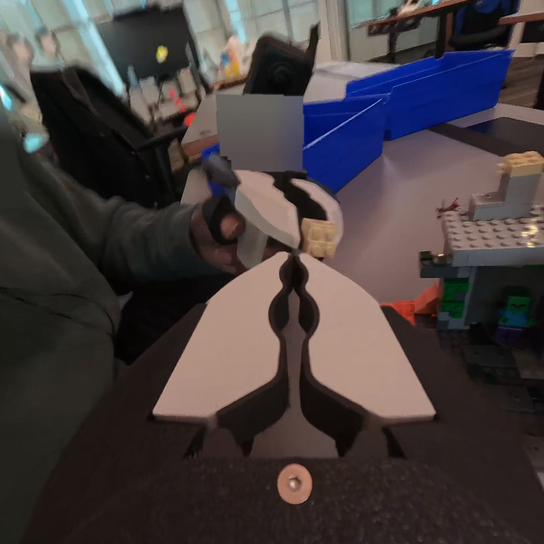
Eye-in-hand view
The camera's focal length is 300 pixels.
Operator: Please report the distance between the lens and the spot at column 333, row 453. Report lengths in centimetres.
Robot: Maybe 19.2 centimetres.
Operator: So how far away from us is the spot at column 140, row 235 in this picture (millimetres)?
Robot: I'd estimate 352 millimetres.
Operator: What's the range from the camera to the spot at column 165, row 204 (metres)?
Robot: It's roughly 1.369 metres from the lens.
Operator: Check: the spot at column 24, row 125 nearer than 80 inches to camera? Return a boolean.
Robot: false
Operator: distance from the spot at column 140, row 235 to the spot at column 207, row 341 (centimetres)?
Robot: Somewhere around 30.4 centimetres.
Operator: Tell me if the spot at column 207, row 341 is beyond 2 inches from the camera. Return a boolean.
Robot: true
